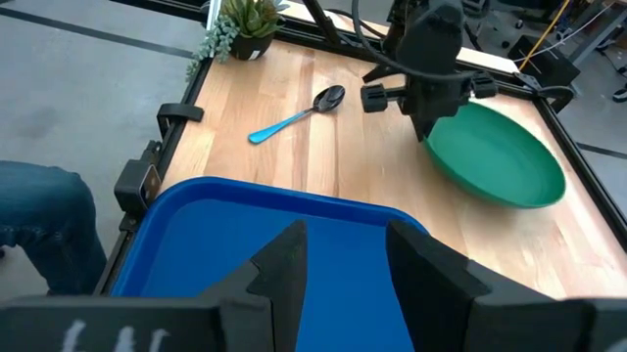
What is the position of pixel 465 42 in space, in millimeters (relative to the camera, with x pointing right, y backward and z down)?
(1386, -2886, -1243)

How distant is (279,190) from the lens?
0.402m

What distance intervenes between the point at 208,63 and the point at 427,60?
38.6 centimetres

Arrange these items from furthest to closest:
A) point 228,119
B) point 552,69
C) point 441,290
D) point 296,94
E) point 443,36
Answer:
point 552,69, point 296,94, point 228,119, point 443,36, point 441,290

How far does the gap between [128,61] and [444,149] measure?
190.3 cm

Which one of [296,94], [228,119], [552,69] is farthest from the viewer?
[552,69]

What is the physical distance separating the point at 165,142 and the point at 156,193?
3.66 inches

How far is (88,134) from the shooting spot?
1431mm

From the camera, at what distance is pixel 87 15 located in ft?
6.507

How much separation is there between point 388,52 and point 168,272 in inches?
23.18

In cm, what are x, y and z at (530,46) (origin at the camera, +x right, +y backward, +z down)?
(196.9, -286.2, -120.1)

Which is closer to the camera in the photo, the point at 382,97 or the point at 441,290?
the point at 441,290

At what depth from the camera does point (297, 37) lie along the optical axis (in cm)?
65.3

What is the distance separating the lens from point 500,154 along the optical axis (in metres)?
0.573

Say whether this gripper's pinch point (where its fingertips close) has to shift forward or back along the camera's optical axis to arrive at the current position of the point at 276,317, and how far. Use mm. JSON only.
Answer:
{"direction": "back", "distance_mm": 47}

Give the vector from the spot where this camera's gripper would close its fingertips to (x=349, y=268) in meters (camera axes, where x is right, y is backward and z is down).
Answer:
(0.031, -0.272, 0.091)

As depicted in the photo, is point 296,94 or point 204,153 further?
point 296,94

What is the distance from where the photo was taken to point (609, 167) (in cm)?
221.7

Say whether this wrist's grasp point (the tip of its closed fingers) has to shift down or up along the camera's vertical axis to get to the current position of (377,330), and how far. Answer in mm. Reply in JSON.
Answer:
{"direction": "down", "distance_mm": 149}

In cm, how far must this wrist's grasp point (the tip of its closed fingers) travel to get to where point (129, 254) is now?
29.0

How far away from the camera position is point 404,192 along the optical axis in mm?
478

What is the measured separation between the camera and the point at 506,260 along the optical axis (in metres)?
0.444

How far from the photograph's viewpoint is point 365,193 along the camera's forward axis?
0.459m

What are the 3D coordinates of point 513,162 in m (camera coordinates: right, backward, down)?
(0.356, -0.562, -0.027)

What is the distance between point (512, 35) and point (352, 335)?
3661 millimetres

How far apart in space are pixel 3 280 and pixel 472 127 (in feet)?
4.632

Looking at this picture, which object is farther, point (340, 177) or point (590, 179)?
point (590, 179)
